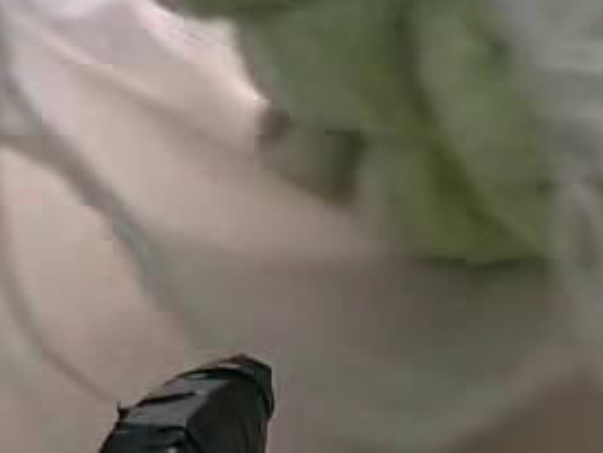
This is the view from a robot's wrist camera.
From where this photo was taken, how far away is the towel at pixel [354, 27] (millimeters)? About 170mm.
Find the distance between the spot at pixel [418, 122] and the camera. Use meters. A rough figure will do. The depth is 0.18m.
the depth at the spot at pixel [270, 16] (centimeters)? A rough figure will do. The depth is 18cm.
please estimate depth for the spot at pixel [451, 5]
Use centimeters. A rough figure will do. 16cm, roughly.
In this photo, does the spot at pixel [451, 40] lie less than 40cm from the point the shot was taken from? yes
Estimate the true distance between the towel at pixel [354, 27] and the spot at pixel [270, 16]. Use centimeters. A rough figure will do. About 2cm.
